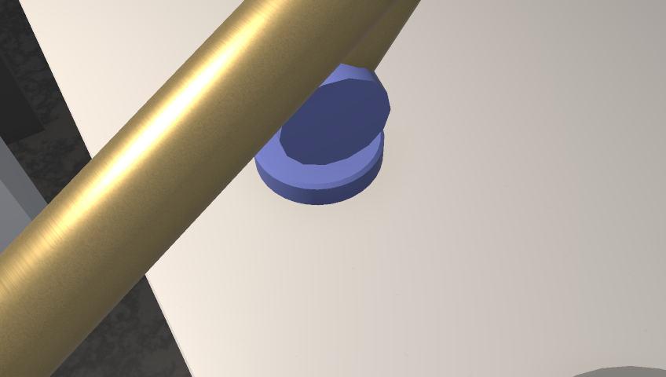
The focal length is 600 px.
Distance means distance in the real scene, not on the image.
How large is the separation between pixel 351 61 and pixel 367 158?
12.6 cm

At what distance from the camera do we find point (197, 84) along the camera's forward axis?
15.68 inches

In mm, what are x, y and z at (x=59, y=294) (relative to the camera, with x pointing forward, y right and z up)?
(385, -176, -68)

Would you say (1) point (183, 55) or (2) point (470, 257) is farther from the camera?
(1) point (183, 55)

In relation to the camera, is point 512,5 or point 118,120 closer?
point 118,120

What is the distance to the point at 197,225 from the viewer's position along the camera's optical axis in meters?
0.605

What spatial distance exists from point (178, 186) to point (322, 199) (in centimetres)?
22.6

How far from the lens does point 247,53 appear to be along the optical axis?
15.71 inches

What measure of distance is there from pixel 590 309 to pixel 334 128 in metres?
0.285

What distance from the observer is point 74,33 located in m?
0.789

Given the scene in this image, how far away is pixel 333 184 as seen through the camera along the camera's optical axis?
0.591 metres

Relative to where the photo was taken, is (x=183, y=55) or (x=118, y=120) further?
(x=183, y=55)

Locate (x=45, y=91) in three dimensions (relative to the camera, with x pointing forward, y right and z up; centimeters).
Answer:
(198.9, -95.8, 32.3)

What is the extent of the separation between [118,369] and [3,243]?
400 mm

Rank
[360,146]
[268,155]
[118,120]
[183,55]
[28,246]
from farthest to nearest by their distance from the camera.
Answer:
1. [183,55]
2. [118,120]
3. [268,155]
4. [360,146]
5. [28,246]

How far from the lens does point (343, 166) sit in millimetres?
602

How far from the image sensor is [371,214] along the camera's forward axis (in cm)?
60.8

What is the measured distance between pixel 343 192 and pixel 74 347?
28.8cm

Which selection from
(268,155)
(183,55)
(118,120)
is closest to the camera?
(268,155)

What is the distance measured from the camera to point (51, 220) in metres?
0.391

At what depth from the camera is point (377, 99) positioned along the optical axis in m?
0.531

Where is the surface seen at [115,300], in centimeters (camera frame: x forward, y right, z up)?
(41.6, -15.2, -7.8)

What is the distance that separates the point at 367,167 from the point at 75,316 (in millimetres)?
310
